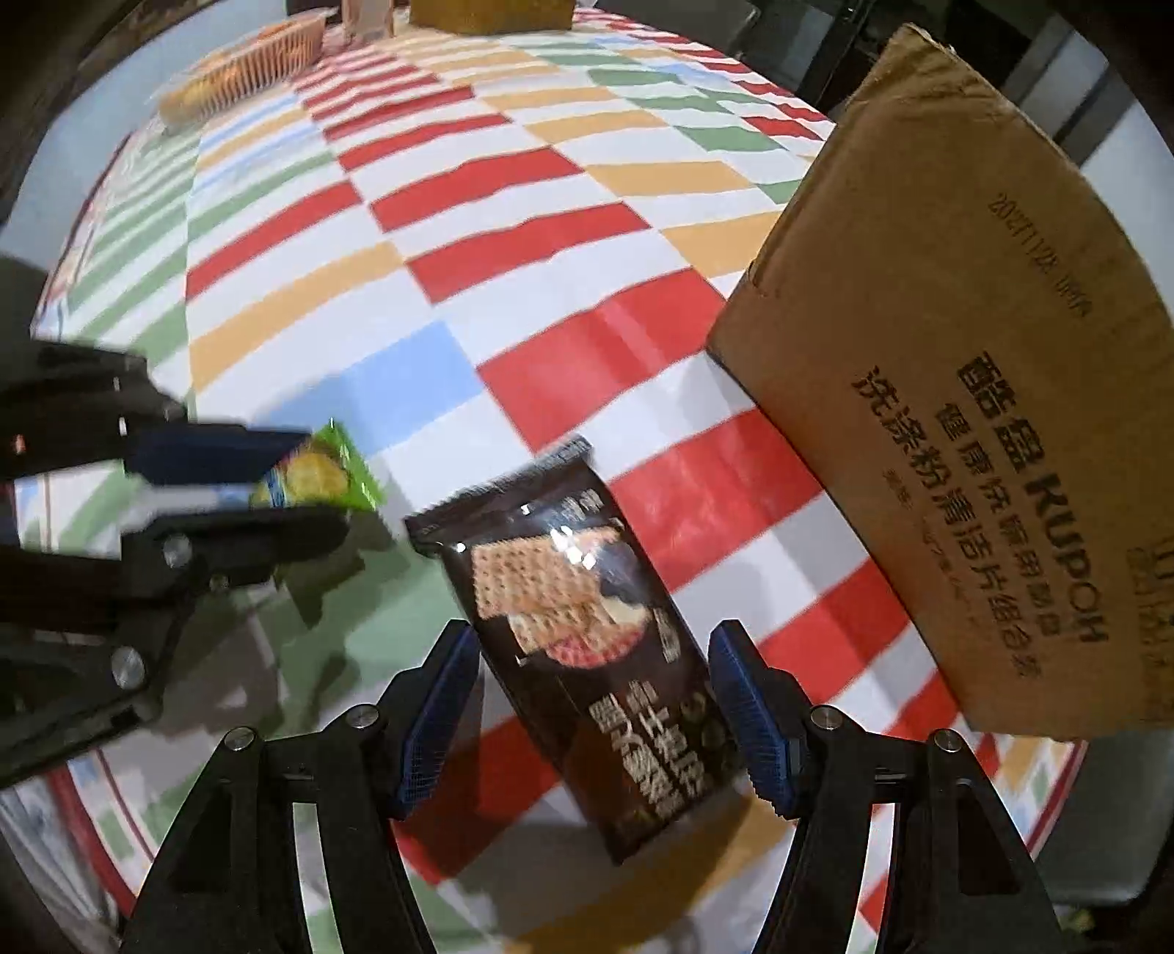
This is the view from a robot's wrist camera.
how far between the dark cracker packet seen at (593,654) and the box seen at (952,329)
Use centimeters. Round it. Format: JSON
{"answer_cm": 13}
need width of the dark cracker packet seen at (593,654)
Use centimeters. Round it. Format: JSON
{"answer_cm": 5}
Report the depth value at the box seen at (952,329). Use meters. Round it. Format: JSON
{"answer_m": 0.08}
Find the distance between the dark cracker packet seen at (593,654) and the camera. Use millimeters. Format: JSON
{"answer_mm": 118}
